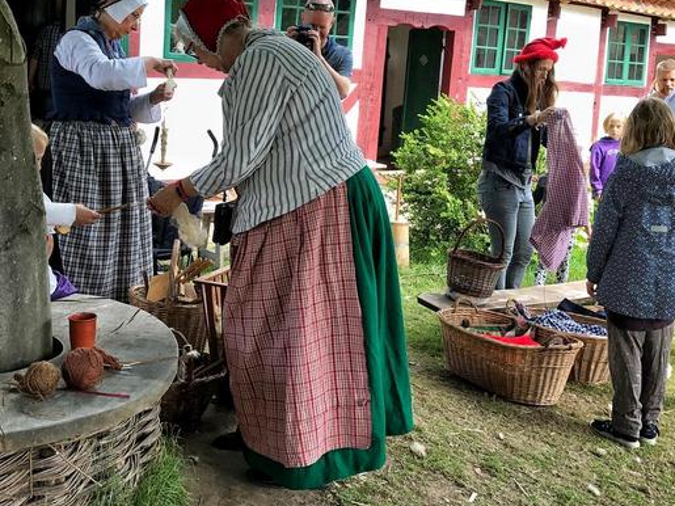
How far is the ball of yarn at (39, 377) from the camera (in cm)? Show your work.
Edge pixels: (13, 379), (61, 379)
Physical size ~ 13.3 cm
Apparent size = 61 - 13 = 48 px
Focal length ~ 820 px
Distance = focal length * physical size / apparent size = 820 * 13.3 / 48 = 227.2 cm
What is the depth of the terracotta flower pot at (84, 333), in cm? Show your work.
Edge pixels: (82, 312), (82, 348)
Physical size ~ 11.3 cm
Apparent size = 348 - 312 = 36 px
Distance = focal length * physical size / apparent size = 820 * 11.3 / 36 = 257.4 cm
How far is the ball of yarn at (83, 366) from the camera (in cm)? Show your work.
Edge pixels: (61, 368), (105, 368)
Physical size ~ 12.6 cm
Apparent size = 105 - 61 = 44 px
Distance = focal length * physical size / apparent size = 820 * 12.6 / 44 = 234.8 cm
